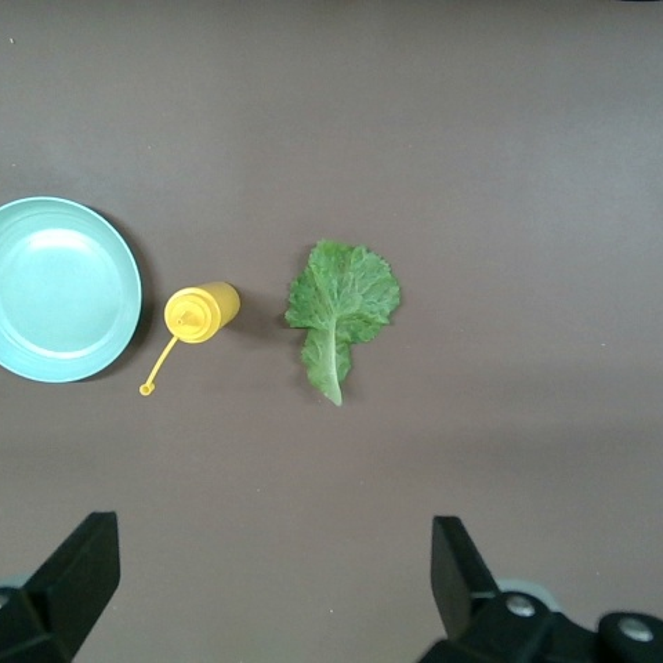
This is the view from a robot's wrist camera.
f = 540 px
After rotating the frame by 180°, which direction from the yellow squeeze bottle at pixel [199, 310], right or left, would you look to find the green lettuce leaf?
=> left
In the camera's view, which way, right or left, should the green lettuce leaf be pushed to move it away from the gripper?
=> right
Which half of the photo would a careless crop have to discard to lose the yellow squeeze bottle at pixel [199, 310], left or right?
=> left
